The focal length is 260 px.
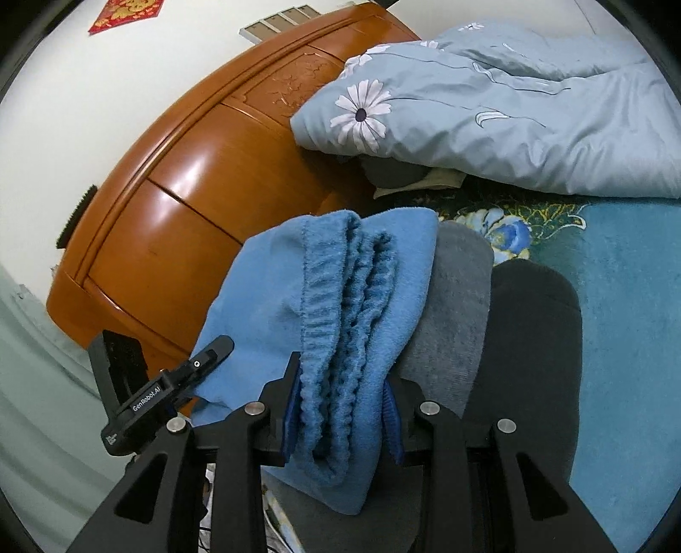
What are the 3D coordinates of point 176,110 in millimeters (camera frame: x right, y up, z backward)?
(-398, 447, -430)

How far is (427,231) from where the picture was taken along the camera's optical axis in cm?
12.7

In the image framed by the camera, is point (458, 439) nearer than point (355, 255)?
Yes

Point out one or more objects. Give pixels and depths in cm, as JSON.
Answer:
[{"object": "glossy orange-brown carved wooden headboard", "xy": [204, 187], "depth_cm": 47.8}, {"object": "pale blue daisy-patterned quilt", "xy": [489, 119], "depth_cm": 29.6}]

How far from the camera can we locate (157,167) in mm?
431

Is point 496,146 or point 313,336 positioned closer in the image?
point 313,336

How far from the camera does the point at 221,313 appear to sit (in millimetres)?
221

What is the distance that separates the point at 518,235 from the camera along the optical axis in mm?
320

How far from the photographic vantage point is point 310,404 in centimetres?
9.4

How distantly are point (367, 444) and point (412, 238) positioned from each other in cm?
10.0

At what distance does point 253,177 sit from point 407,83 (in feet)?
1.254

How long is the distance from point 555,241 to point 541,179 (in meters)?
0.096

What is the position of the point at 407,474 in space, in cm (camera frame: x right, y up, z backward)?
(3.3, -8.9, -10.3)

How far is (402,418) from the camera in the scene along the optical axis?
79 millimetres

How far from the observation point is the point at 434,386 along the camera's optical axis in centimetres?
10.6

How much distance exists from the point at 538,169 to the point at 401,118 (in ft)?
0.773

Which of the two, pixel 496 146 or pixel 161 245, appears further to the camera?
pixel 161 245

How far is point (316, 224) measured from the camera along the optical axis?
0.365 ft
